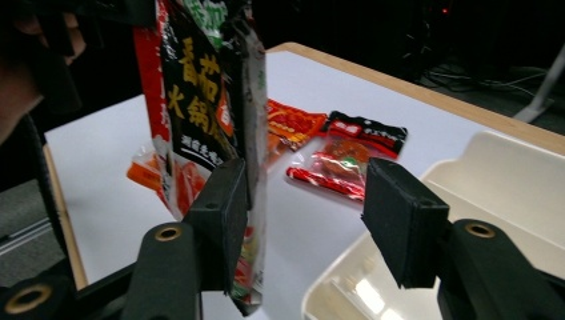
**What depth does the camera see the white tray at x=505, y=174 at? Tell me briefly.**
10.2 in, roughly.

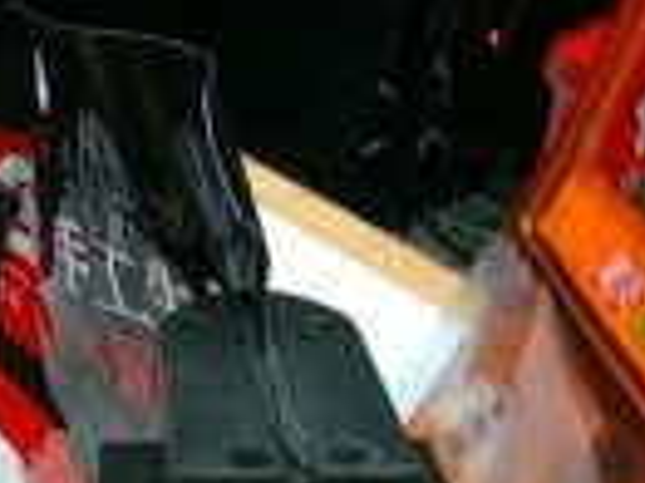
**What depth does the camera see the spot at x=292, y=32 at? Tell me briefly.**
70.7 in, roughly.

